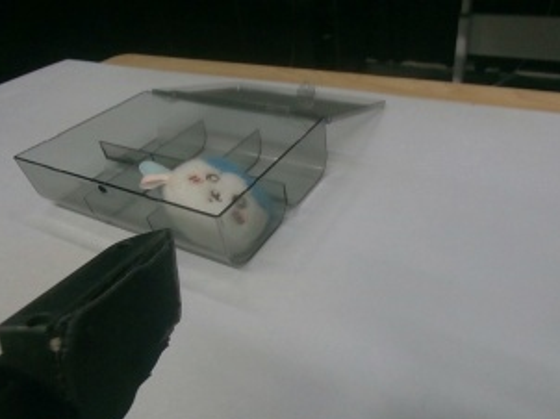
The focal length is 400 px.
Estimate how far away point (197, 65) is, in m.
0.592
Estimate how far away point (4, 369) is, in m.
0.054
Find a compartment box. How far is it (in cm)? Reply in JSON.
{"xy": [193, 162], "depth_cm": 25.1}
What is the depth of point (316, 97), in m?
0.425
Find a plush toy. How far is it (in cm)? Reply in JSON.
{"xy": [206, 184], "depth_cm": 23.8}
